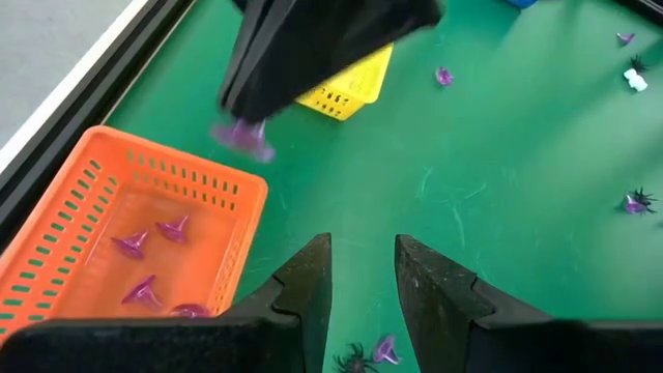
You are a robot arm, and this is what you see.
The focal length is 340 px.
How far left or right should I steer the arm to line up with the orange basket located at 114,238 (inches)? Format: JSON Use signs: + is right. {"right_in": -6.2}
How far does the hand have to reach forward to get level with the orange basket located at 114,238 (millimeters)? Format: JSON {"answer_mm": 100}
